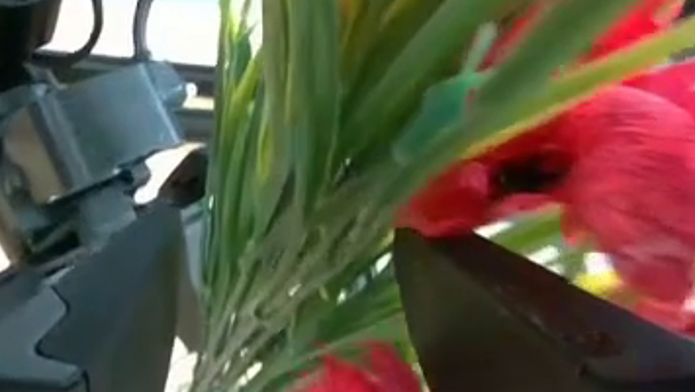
If I'm looking through this camera, how far away is the spot at (57, 340)? Reply in plain English.
Answer:
The spot at (57, 340) has a depth from the camera of 2.4 inches.
Depth of the spot at (38, 151) from the viewer? Reply in plain English.
Answer:
Relative to the camera, the spot at (38, 151) sits at a depth of 8.1 inches.
Could you estimate how far the spot at (537, 387) is from the camera? Reply in plain English.
Answer:
From the viewpoint of this photo, the spot at (537, 387) is 2.8 inches away.
Can you tell how far the spot at (603, 330) is from the camera? Reply in plain English.
Answer:
From where the picture was taken, the spot at (603, 330) is about 2.8 inches away.
The spot at (0, 204) is less than 5 inches from camera, true? Write 1 for yes and 0 for no.
Answer:
0
Where along the depth axis is the spot at (560, 95), counting from the camera? Reply in plain English.
Answer:
From the lens, the spot at (560, 95) is about 3.3 inches away.
I'd like the distance from the camera to the spot at (81, 38). Reply in plain English.
Answer:
The picture puts the spot at (81, 38) at a depth of 19.9 inches.
